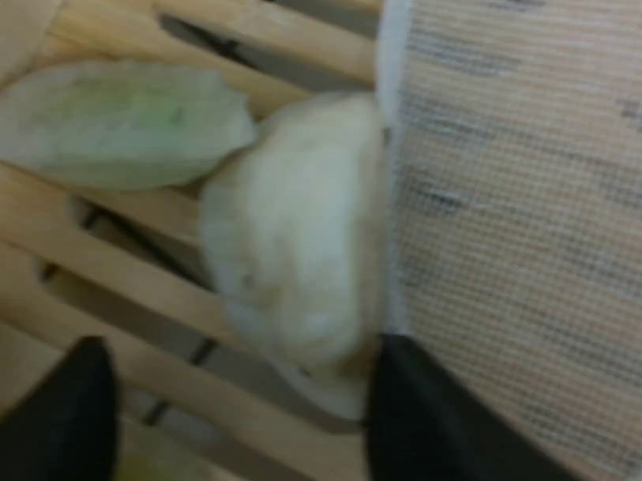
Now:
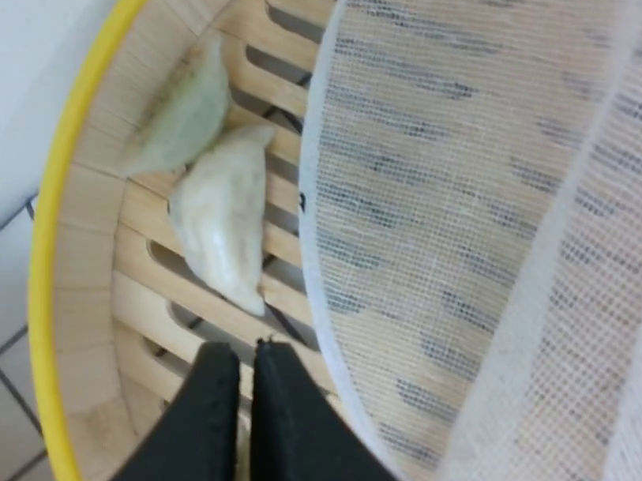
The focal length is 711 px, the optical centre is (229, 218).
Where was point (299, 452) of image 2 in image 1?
on the gripper
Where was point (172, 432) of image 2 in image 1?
on the gripper
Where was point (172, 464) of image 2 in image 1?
on the gripper
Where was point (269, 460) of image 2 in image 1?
on the gripper
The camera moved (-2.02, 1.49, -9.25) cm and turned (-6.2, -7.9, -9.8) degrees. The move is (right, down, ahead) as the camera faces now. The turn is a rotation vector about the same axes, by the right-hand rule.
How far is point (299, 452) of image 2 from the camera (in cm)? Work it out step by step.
In image 1: it moves with the camera, so can't triangulate
Estimated depth: about 8.1 cm
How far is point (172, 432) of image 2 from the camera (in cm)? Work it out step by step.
In image 1: it moves with the camera, so can't triangulate
Estimated depth: about 8.6 cm
